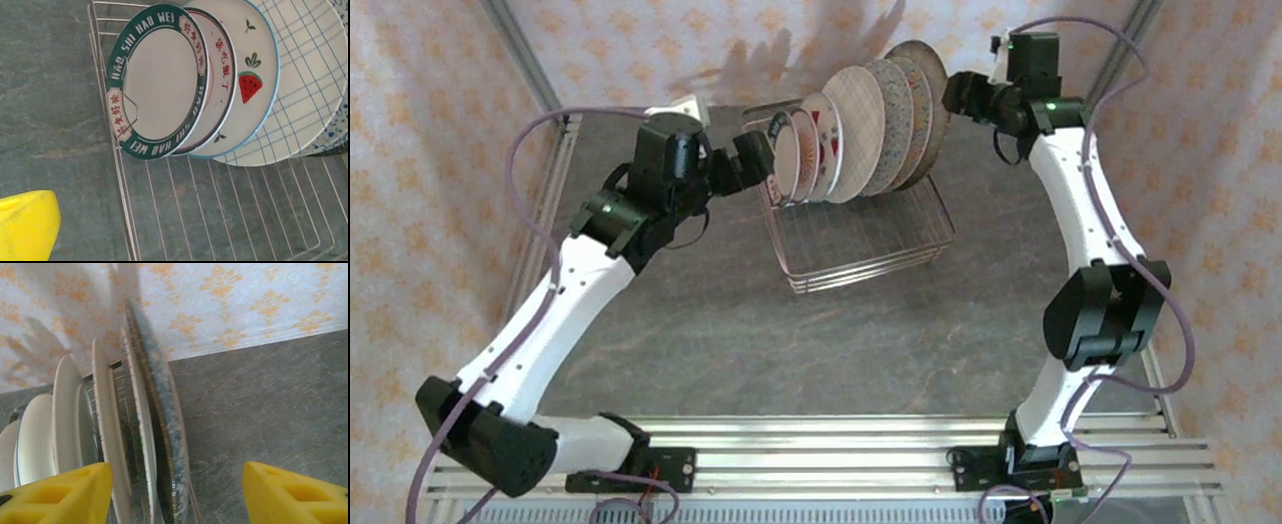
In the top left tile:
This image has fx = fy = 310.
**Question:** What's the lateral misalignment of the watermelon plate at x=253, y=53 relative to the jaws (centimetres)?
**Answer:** right by 4.7 centimetres

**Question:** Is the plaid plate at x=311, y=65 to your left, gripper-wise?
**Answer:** nope

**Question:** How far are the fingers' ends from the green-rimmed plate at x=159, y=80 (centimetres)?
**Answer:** 28.3 centimetres

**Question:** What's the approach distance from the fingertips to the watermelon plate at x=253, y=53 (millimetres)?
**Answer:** 274 millimetres

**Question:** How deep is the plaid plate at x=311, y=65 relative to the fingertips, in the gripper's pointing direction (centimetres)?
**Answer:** 27.8 centimetres

